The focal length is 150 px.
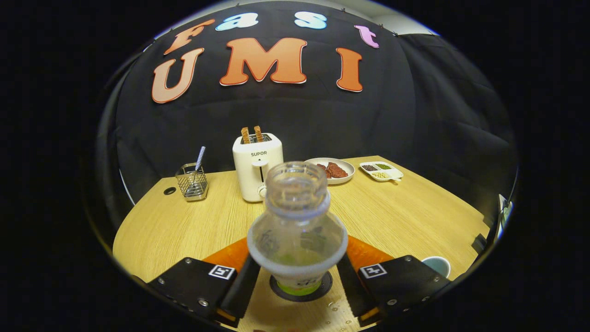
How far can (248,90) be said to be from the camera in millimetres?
485

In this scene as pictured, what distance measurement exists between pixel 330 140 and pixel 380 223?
1.640 ft

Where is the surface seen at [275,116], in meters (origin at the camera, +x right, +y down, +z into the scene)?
(-0.090, -0.256, 0.566)

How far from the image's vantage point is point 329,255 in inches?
3.52

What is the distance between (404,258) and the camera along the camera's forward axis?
7.0cm

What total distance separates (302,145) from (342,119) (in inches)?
9.82

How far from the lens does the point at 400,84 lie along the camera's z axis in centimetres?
67.1

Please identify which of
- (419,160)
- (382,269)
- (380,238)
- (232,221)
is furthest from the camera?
(419,160)

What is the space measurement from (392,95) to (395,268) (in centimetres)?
102.4

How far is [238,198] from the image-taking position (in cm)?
40.0

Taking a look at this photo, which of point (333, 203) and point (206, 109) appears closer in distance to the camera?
point (333, 203)

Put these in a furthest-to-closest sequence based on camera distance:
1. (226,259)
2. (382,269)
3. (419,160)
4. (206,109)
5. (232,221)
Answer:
(419,160)
(206,109)
(232,221)
(226,259)
(382,269)

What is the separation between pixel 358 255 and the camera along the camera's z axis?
0.10 m

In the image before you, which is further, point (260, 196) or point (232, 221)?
point (260, 196)

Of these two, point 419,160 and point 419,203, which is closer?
point 419,203

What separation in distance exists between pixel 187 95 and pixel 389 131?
1.10m

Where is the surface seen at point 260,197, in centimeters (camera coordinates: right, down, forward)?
(-9.9, 7.6, 38.4)

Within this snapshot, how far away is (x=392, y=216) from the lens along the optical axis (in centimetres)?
32.0

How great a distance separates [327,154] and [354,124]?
0.759ft

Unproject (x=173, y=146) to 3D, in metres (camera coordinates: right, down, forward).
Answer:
(-0.548, -0.129, 0.483)

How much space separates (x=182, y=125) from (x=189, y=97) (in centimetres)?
13.9

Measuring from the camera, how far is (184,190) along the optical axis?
35.2 centimetres

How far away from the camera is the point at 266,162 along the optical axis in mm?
347
